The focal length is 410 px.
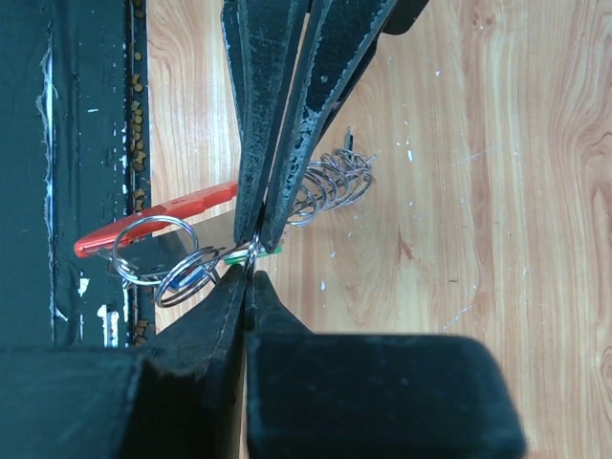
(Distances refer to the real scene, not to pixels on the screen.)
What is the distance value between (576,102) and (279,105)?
34.4cm

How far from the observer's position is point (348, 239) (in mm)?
334

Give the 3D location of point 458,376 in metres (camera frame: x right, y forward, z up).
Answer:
(0.012, 0.033, -0.012)

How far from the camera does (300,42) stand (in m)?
0.090

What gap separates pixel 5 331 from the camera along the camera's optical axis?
31.5 cm

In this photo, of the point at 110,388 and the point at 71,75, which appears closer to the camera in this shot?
the point at 110,388

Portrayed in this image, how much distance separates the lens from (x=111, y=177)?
0.325m

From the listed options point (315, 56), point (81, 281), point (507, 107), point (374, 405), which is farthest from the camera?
point (507, 107)

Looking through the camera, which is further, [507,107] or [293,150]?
[507,107]

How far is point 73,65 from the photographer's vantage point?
0.323 metres

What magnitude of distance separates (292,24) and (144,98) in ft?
0.942

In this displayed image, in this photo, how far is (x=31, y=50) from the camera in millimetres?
319

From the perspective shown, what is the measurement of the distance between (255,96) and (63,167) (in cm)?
30.0

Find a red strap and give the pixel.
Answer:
(167, 208)

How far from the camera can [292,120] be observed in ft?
0.305

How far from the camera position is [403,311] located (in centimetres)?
33.6

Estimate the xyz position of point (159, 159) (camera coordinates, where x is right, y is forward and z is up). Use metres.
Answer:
(-0.121, 0.327, 0.058)

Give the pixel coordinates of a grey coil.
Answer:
(332,182)

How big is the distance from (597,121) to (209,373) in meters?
0.390

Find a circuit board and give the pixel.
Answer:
[267, 251]
